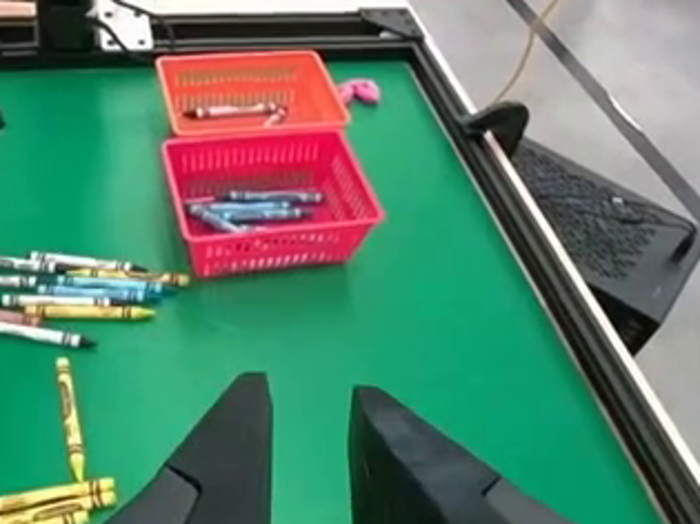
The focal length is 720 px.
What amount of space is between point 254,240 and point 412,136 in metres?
0.267

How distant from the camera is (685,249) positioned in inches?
44.79

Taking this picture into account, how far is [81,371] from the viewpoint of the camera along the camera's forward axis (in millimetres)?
475

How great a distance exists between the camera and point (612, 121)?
2602mm

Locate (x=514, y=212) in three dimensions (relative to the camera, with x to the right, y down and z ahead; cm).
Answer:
(14.2, -4.4, 66.4)

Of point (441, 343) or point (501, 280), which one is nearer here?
point (441, 343)

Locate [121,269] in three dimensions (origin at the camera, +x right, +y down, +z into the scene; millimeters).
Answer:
(-177, 6, 541)

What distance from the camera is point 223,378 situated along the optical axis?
1.627ft

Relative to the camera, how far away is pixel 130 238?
57.2 centimetres

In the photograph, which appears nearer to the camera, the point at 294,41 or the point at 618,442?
the point at 618,442

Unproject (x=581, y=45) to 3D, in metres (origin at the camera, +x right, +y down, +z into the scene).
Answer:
(0.881, -0.838, 2.955)

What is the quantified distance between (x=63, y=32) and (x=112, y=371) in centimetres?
40.3

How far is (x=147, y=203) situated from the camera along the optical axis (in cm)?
60.6

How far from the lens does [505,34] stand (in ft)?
9.673

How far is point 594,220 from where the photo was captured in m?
1.155

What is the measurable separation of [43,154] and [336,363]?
333mm

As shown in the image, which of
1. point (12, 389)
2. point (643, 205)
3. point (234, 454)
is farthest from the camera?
point (643, 205)

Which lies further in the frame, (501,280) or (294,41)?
(294,41)

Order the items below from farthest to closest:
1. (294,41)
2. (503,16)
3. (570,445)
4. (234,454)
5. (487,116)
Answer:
1. (503,16)
2. (294,41)
3. (487,116)
4. (570,445)
5. (234,454)

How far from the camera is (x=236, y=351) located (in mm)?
513

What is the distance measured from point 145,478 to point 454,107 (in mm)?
502

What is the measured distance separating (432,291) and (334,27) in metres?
0.416

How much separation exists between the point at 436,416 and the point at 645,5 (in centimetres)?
329.2
